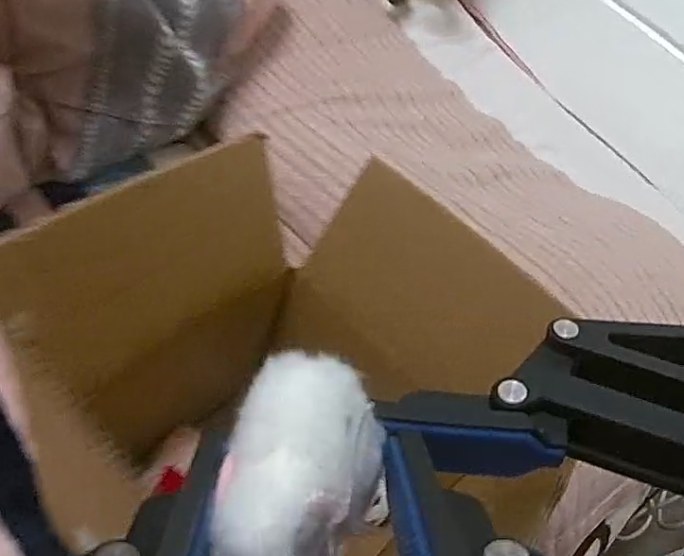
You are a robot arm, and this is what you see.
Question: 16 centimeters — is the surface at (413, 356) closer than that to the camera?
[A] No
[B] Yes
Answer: [A]

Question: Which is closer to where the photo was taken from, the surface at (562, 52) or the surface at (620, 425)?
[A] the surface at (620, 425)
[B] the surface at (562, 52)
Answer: [A]

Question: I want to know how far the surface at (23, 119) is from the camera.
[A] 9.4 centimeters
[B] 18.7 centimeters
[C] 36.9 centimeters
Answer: [C]

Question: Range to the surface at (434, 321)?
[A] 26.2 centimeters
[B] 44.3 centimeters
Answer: [A]

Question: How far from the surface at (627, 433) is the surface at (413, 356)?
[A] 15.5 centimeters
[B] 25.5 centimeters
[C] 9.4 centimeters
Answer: [A]

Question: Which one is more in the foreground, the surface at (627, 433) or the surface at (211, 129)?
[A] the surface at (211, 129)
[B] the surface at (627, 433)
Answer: [B]

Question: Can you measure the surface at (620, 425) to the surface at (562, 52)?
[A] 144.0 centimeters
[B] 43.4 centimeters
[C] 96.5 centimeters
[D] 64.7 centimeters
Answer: [D]

